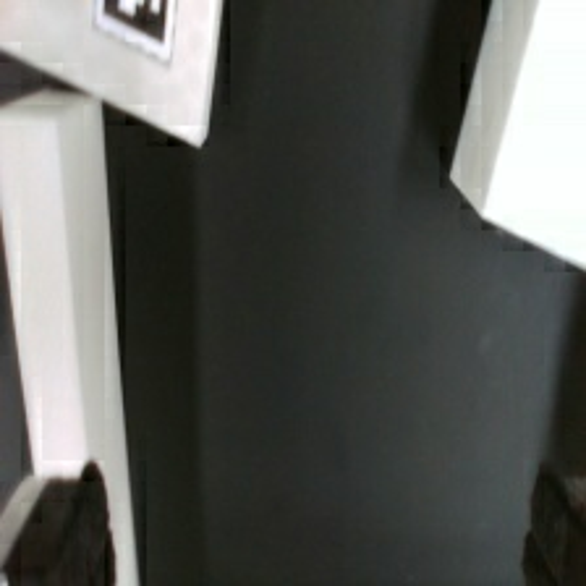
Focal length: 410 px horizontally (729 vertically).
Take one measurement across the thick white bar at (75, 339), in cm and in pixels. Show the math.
True span ≈ 3.5 cm
Edges: (19, 344), (115, 336)
Apparent span = √((115 − 19)² + (344 − 336)²) = 96 px
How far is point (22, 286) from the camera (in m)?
0.131
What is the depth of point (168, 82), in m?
0.136
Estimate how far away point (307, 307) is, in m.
0.169
